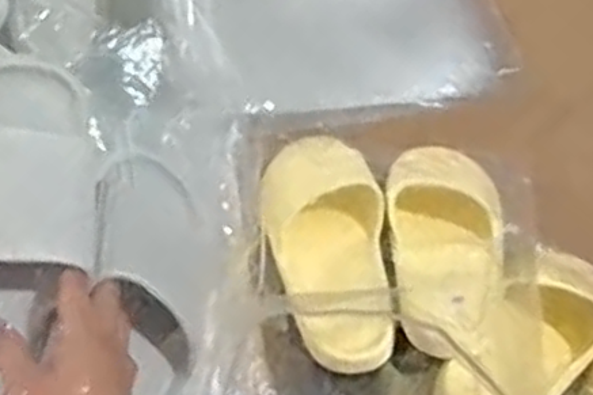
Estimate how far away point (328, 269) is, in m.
0.731
